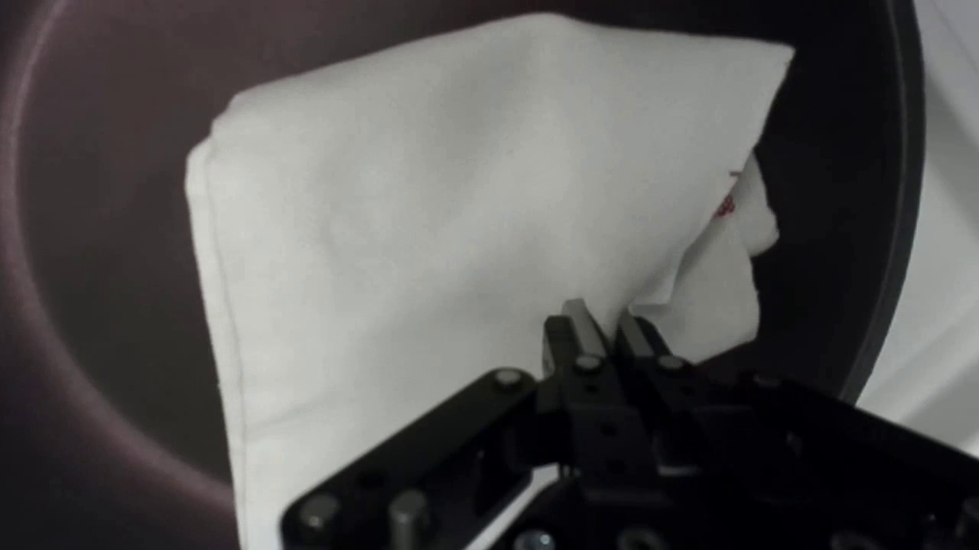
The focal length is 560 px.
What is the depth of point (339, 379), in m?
0.18
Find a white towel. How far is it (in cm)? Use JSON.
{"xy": [477, 176], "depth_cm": 17.8}
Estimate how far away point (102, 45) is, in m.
0.17
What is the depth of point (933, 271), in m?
0.23
